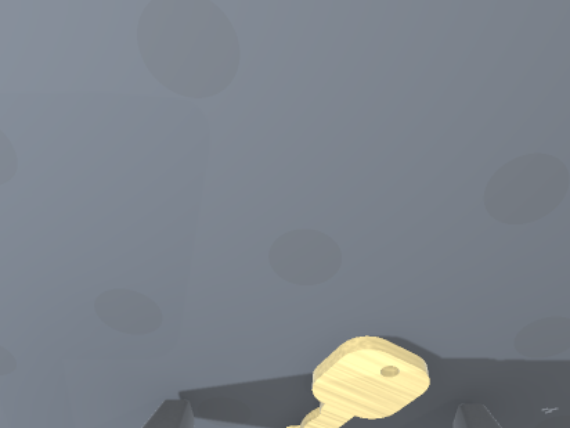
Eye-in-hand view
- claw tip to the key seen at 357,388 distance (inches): 0.6
